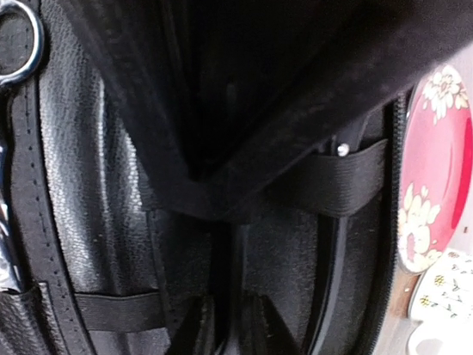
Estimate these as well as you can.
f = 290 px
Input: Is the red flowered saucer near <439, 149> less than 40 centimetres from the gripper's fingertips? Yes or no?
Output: yes
